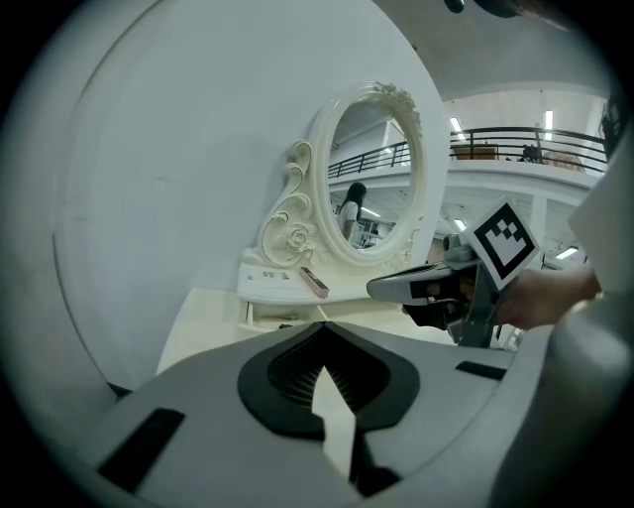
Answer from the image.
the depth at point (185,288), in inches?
12 inches.
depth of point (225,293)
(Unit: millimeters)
356 millimeters.
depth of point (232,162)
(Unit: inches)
12 inches.
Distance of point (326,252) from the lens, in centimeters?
44 centimeters.
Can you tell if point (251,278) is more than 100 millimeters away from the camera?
Yep.
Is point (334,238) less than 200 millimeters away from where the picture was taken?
Nope.
